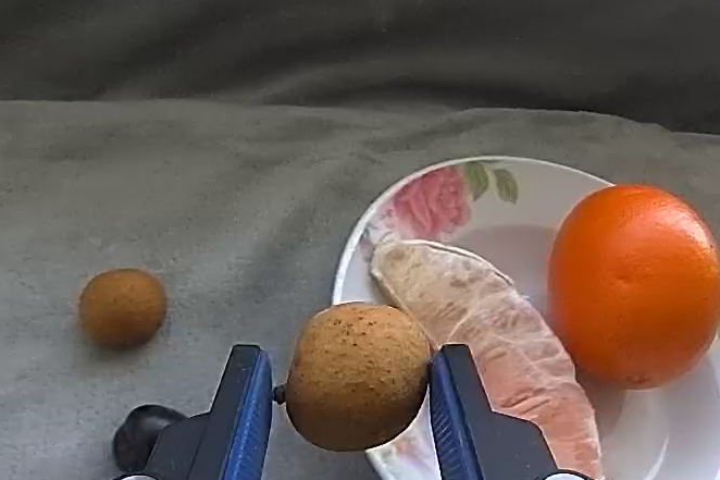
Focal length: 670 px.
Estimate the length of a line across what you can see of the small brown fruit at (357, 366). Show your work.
True span ≈ 2.8 cm
Edge pixels: (341, 452), (369, 305)
Span in pixels = √((369 − 341)² + (452 − 305)²) = 150 px
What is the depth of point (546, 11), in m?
0.33
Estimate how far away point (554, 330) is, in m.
0.22
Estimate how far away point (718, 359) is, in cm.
23.2
